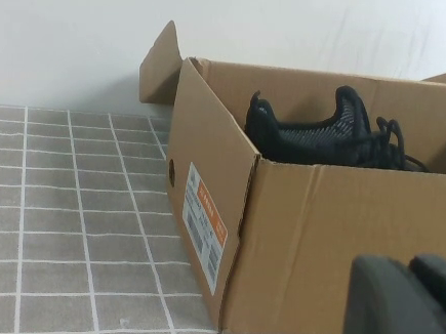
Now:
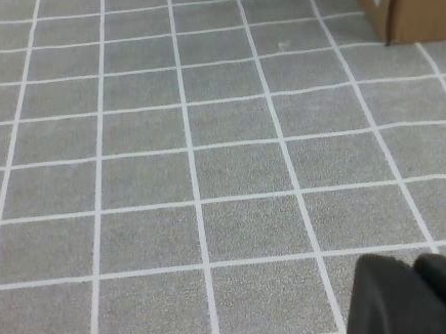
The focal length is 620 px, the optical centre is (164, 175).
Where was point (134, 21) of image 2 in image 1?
out of view
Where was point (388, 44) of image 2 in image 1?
[220, 333]
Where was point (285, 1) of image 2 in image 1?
[132, 272]
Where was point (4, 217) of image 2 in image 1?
out of view
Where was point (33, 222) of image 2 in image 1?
out of view
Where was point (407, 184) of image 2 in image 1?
out of view
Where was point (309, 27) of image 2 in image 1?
[150, 303]
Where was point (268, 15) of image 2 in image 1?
[114, 285]
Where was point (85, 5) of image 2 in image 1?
out of view
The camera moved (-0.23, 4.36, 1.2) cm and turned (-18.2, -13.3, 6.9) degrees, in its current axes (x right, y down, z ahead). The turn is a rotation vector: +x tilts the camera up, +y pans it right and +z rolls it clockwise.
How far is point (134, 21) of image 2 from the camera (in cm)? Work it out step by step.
In image 1: out of view, so can't triangulate
Estimated depth ≈ 43.5 cm
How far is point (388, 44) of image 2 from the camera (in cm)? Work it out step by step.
In image 1: (220, 333)
Lens distortion: small
With the camera's turn undone = (220, 333) rotated by (18.2, 13.3, -6.9) degrees = (375, 118)
Shift in y = 118 − 44 = 74 px
Pixels from centre = 118 − 175 = -57 px
Depth = (focal length × move down − pixels from centre × move ahead) ÷ shift = (620 × 4.36 − (-57) × 1.2) ÷ 74 = (2703.2 − (-68.4)) ÷ 74 = 2771.6 ÷ 74 = 37.5 cm
